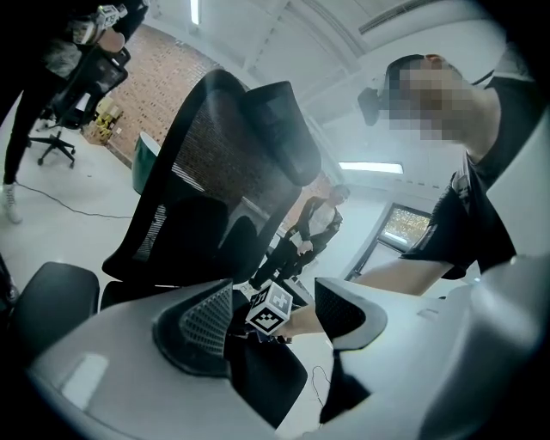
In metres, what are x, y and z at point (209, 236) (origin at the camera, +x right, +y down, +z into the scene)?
(-0.182, 0.047, 0.332)

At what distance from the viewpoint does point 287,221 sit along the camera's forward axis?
2.94 meters

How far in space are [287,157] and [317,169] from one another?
0.13 meters

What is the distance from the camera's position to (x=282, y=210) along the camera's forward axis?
515 mm

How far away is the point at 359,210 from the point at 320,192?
1004 mm

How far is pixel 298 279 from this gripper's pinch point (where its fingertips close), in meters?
2.96

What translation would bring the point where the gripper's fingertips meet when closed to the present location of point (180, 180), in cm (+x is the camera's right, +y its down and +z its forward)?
(-21.0, -13.8, 12.5)

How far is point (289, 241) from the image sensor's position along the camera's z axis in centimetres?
129.8

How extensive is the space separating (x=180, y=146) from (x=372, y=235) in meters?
2.89

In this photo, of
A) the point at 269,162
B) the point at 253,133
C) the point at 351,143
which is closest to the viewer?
the point at 253,133

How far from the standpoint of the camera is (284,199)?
503 millimetres

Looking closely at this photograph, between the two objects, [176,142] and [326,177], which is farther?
[326,177]

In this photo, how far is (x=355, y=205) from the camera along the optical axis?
2.65 metres

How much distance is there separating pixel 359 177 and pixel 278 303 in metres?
3.41

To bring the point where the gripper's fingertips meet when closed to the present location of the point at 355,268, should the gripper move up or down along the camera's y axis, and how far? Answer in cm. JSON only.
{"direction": "down", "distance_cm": 91.8}

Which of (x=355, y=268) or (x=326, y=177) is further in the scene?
(x=326, y=177)

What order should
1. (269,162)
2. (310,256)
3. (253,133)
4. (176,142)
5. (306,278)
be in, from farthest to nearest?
(306,278) → (310,256) → (269,162) → (253,133) → (176,142)

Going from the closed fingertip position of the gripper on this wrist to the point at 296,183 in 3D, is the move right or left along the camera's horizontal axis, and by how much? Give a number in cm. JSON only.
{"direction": "right", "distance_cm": 6.8}

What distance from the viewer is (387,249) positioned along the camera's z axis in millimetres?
2019

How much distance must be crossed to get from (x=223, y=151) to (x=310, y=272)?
2.83 meters

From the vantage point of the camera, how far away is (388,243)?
2005mm

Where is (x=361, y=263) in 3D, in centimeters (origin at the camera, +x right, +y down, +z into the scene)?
(170.7, 87.8, 224.8)

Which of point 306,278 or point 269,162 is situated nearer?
point 269,162

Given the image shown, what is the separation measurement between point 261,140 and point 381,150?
2.52 metres

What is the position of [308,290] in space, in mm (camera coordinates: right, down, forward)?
(682, 1455, 2438)

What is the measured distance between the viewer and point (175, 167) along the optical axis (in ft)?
0.71

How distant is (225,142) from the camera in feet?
0.90
